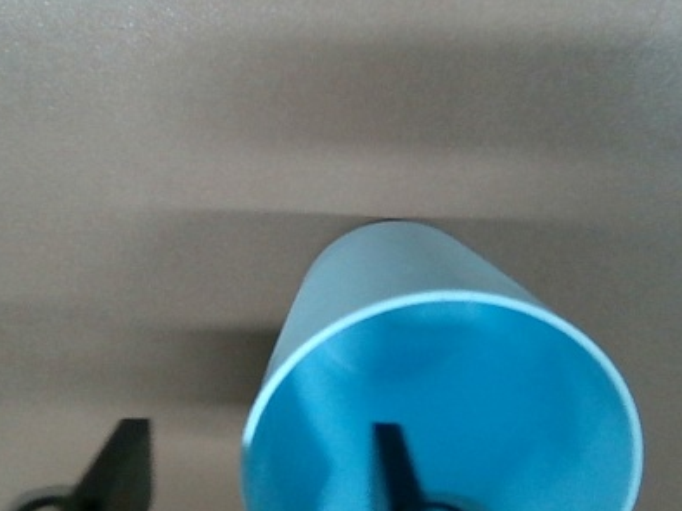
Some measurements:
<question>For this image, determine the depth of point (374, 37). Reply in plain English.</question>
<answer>Approximately 18.4 cm.</answer>
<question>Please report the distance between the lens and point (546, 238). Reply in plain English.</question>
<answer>I'd say 20.5 cm.</answer>
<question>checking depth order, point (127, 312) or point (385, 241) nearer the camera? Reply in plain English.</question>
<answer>Closer: point (385, 241)</answer>
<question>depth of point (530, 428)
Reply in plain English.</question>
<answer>Its depth is about 17.1 cm.</answer>
